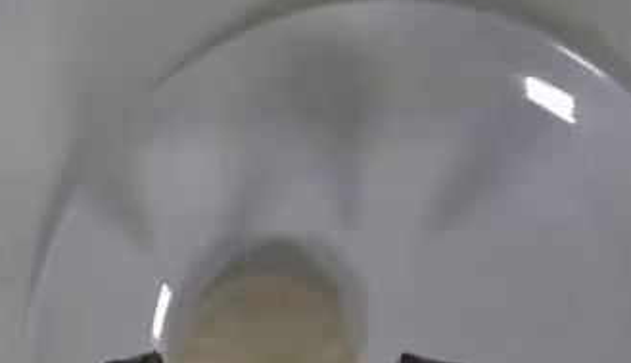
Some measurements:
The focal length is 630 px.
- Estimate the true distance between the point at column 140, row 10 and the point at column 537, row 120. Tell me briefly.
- roughly 7.3 in
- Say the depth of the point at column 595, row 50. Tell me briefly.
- Maybe 12.5 in.
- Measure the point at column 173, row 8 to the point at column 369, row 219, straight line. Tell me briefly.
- Straight line: 5.2 in.
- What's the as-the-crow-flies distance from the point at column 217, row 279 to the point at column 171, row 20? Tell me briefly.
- It comes to 4.7 in.
